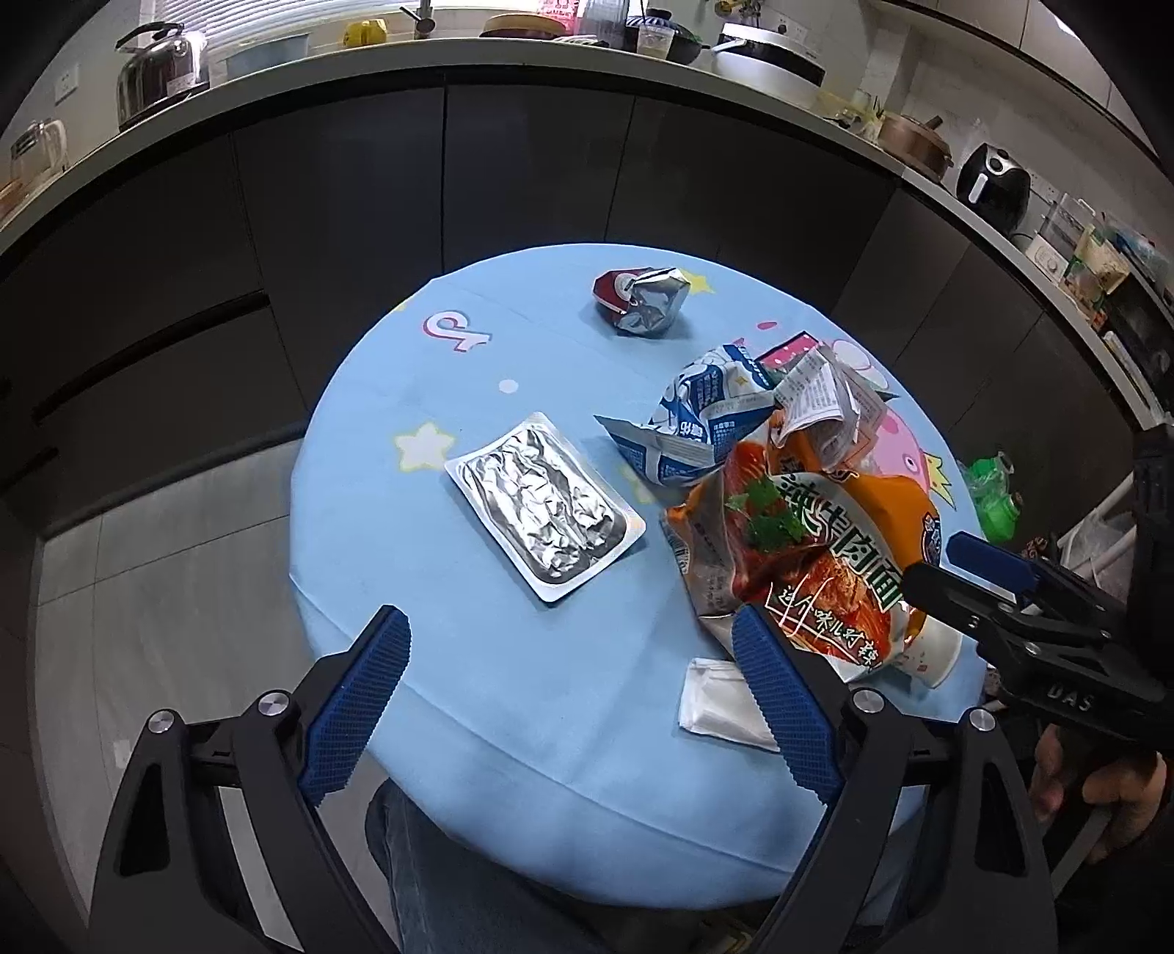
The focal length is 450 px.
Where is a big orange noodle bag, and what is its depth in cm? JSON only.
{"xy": [822, 557], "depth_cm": 19.6}
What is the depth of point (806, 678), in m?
0.079
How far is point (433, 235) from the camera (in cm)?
68.8
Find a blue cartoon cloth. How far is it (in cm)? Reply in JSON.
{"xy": [515, 696], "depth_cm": 18.7}
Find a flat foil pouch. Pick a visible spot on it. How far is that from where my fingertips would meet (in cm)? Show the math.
Where the fingertips would meet: at (575, 611), depth ≈ 13.1 cm
Flat foil pouch: at (547, 508), depth ≈ 23.5 cm
Forward = object depth - fingertip depth = 23.5 - 13.1 = 10.4 cm
Right of the fingertips ≈ -1.5 cm
Down from the fingertips ≈ -2.7 cm
Distance = sqrt(forward^2 + right^2 + down^2) = sqrt(10.4^2 + (-1.5)^2 + (-2.7)^2) = 10.8 cm
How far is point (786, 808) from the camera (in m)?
0.165
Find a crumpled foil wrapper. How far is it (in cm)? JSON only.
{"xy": [640, 299], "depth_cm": 33.4}
